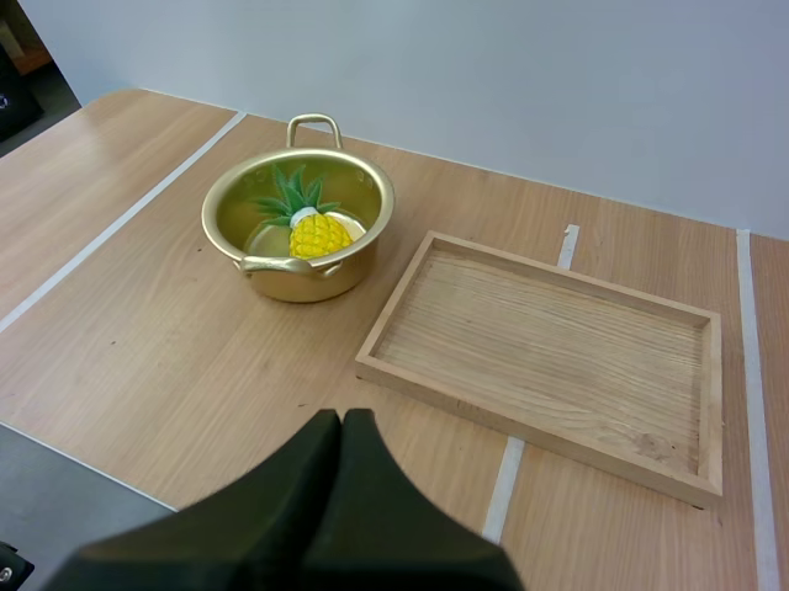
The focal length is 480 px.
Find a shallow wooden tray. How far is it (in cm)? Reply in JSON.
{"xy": [596, 369], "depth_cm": 37.8}
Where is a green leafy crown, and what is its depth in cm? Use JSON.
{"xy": [297, 197], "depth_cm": 43.5}
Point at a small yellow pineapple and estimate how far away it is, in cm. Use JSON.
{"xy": [318, 234], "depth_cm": 40.8}
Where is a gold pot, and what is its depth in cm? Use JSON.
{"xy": [354, 184], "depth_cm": 46.2}
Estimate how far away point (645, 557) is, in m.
0.300
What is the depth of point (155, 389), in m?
0.377
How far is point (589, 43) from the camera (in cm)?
42.0
